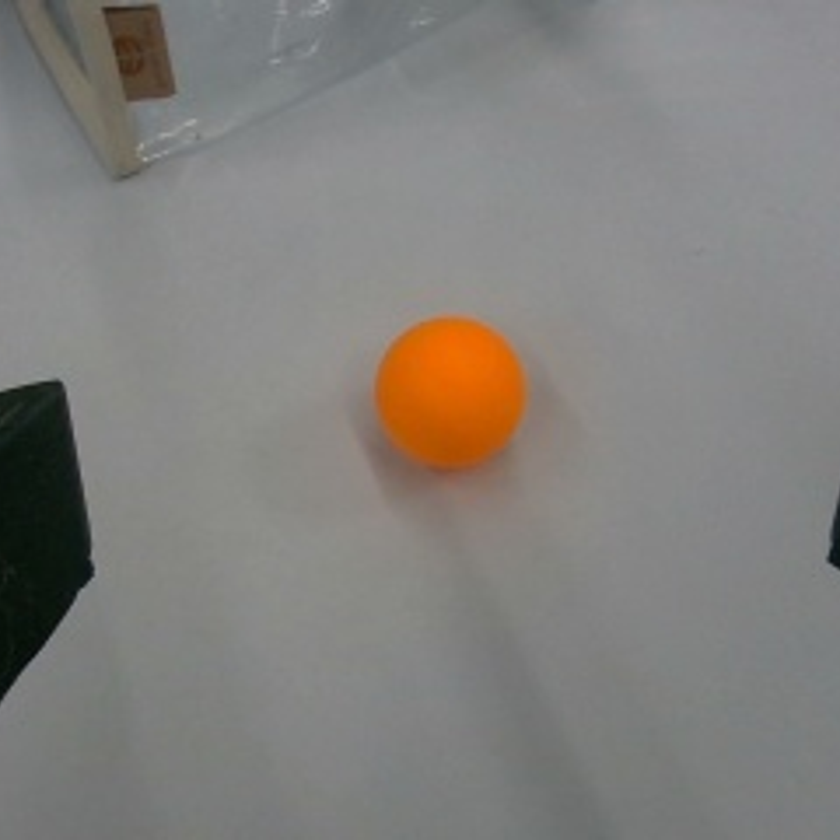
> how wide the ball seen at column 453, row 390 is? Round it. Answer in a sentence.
The physical width of the ball seen at column 453, row 390 comes out to 4 cm.
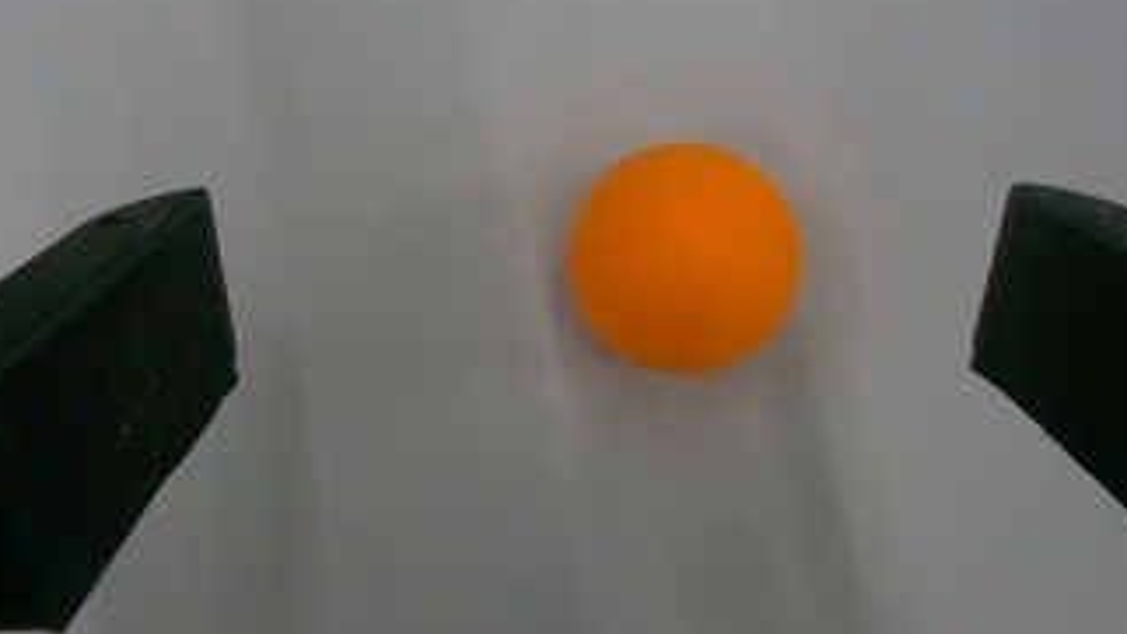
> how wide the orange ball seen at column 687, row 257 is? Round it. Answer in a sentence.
The physical width of the orange ball seen at column 687, row 257 comes out to 4 cm.
